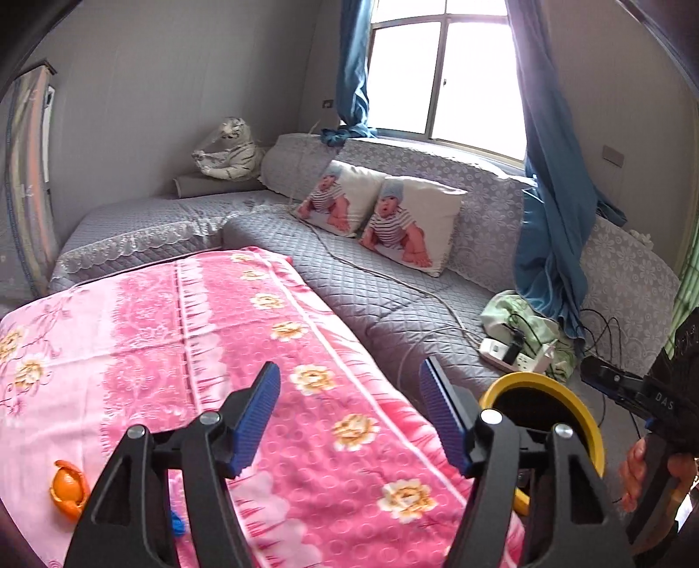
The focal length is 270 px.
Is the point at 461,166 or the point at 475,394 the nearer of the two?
the point at 475,394

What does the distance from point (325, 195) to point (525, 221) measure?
92.2cm

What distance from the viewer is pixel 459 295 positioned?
89.5 cm

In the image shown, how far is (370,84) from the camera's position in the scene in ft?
5.46

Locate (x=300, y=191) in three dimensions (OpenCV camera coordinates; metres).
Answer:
(-0.331, -0.707, 1.682)

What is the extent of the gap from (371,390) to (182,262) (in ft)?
1.50

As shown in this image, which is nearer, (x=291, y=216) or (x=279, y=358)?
(x=279, y=358)

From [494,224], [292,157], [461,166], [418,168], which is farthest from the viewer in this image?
[292,157]

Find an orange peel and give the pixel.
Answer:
(68, 487)

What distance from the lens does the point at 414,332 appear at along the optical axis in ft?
2.12

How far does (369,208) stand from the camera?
1.23 meters

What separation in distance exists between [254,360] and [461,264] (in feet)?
3.23

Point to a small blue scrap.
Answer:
(177, 522)

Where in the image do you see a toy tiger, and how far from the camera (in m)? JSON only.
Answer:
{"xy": [232, 151], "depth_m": 1.722}

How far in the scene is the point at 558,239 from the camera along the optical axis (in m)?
0.71

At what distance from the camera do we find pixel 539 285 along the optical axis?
73.6 cm

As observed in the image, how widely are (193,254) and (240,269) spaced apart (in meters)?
0.91

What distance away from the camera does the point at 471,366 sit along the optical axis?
55.5 cm

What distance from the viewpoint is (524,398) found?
0.39m

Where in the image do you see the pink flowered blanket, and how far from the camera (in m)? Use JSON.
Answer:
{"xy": [219, 350], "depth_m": 0.318}

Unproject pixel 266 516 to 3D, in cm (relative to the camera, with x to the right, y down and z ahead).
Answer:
(-7.1, 18.5, 16.2)

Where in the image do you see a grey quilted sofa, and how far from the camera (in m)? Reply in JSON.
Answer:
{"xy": [385, 302], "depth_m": 0.753}
